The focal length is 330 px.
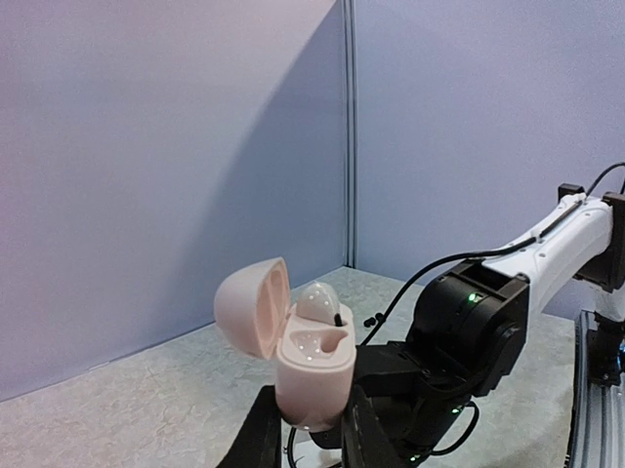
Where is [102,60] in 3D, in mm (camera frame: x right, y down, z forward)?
(-365, -296, 454)

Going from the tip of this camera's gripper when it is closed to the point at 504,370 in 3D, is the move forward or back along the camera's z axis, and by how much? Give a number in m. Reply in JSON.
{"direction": "forward", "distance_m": 0.097}

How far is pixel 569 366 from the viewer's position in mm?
452

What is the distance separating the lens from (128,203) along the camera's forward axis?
1.792ft

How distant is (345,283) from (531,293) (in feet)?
2.355

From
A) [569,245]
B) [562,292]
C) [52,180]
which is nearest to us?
[569,245]

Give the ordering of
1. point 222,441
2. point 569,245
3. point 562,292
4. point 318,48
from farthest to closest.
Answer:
point 318,48 → point 562,292 → point 222,441 → point 569,245

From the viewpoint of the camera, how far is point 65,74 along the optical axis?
0.413 metres

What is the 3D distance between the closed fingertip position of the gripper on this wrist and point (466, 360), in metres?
0.150

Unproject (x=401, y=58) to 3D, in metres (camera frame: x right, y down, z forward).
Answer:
(0.266, -0.492, 0.849)

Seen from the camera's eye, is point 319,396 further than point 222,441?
No

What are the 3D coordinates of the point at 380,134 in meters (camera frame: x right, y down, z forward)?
(0.211, -0.285, 0.952)

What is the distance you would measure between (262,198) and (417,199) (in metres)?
0.438

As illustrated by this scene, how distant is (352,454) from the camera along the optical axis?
7.1 cm

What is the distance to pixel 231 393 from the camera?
475mm

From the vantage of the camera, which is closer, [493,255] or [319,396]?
[319,396]

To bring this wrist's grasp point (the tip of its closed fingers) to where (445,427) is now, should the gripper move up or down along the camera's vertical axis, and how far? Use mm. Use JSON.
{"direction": "down", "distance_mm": 100}

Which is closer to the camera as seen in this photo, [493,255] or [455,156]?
[493,255]

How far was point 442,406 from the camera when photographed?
19.9cm

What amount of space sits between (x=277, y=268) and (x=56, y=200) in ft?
1.783

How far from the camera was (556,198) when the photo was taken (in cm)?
64.5

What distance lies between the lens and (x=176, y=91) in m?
0.578

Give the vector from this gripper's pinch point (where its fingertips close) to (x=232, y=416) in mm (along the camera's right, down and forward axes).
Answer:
(-112, 222, 330)

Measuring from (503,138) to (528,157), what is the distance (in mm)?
80

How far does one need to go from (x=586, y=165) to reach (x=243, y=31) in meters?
0.859

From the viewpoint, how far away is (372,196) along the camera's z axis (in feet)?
3.325

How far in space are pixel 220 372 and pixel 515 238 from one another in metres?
0.745
